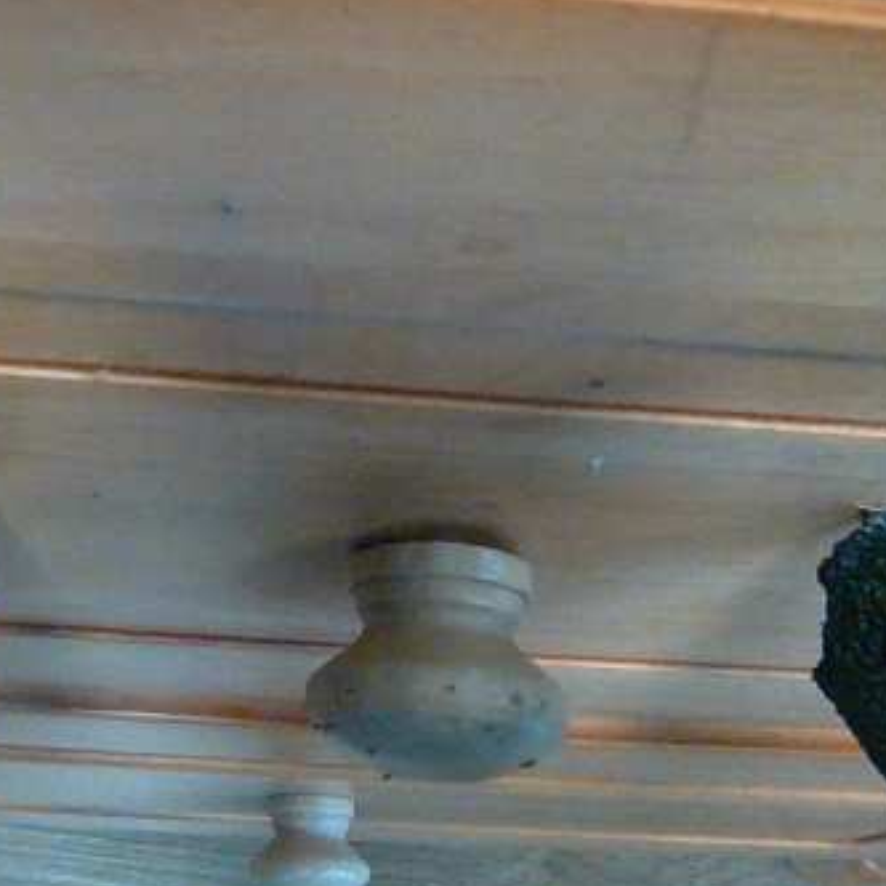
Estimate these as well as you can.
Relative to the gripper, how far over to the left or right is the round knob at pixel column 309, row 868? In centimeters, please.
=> Left 0.8 centimetres.
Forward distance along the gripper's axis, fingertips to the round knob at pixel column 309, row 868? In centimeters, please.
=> 5.5 centimetres.
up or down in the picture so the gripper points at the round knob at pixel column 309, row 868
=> Down.
